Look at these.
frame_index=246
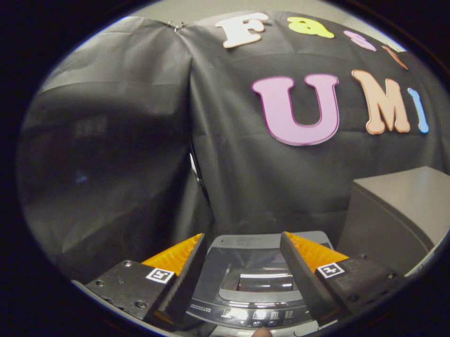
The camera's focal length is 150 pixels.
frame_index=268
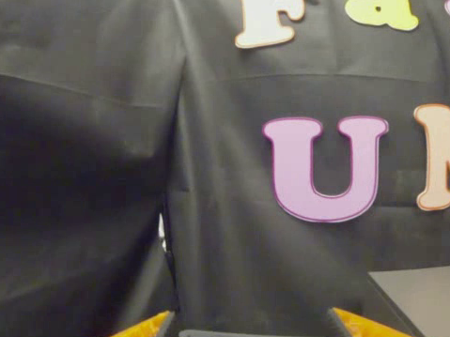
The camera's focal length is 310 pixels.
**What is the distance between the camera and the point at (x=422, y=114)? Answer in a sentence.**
From where the picture was taken, the point at (x=422, y=114) is about 0.658 m away.

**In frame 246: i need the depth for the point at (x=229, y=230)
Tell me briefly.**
The depth of the point at (x=229, y=230) is 0.530 m.

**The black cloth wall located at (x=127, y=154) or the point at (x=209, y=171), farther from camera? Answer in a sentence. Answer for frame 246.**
Of the black cloth wall located at (x=127, y=154) and the point at (x=209, y=171), the one with the larger depth is the point at (x=209, y=171).

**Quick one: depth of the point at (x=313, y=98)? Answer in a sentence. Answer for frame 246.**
Along the camera's viewing axis, the point at (x=313, y=98) is 0.365 m out.

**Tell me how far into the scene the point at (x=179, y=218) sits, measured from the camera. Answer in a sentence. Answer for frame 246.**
Seen from the camera, the point at (x=179, y=218) lies at a depth of 0.423 m.

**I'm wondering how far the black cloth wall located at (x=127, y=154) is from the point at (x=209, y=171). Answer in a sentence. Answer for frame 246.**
The vector from the point at (x=209, y=171) to the black cloth wall located at (x=127, y=154) has a length of 0.266 m.

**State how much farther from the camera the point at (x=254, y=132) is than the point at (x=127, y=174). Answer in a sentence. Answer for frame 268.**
With the point at (x=127, y=174) set to zero depth, the point at (x=254, y=132) sits at 0.108 m.

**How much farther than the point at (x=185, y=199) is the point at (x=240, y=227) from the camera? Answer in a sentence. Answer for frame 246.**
The extra depth of the point at (x=240, y=227) over the point at (x=185, y=199) is 0.070 m.

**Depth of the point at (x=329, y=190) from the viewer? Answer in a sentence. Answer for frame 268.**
The point at (x=329, y=190) has a depth from the camera of 0.681 m.

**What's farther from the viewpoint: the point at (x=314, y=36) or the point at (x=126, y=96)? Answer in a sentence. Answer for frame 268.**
Comparing the point at (x=126, y=96) and the point at (x=314, y=36), the more distant object is the point at (x=314, y=36).

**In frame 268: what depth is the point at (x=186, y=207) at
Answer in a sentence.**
The point at (x=186, y=207) appears at a camera distance of 0.726 m.

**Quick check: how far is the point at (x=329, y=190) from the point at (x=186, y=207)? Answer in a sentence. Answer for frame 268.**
The 3D distance between the point at (x=329, y=190) and the point at (x=186, y=207) comes to 0.342 m.

